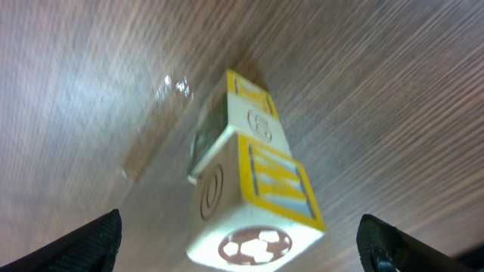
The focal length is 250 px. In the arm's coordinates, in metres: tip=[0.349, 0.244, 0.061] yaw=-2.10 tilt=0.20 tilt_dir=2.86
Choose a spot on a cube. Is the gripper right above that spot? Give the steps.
Cube: at (255, 225)
Spot straight below the gripper: (234, 123)
Offset right in the picture ≈ 0.004 m
Offset up in the picture ≈ 0.028 m, ignoring height (the point only appears below the landing spot because of the viewpoint)
Picture right, in the arm's axes = (cos(yaw), sin(yaw)) = (cos(-2.10), sin(-2.10)) = (-0.505, -0.863)
Picture up, in the arm's axes = (-sin(yaw), cos(yaw)) = (0.863, -0.505)
Move = offset right * picture right + offset up * picture up = 0.004 * (-0.505, -0.863) + 0.028 * (0.863, -0.505) = (0.022, -0.018) m
Target = tip + move = (0.349, 0.244) + (0.022, -0.018) = (0.371, 0.226) m
Length of the move = sqrt(0.022^2 + (-0.018)^2) = 0.028 m
Lined up (within 0.02 m)? 0.028 >= 0.02, so no
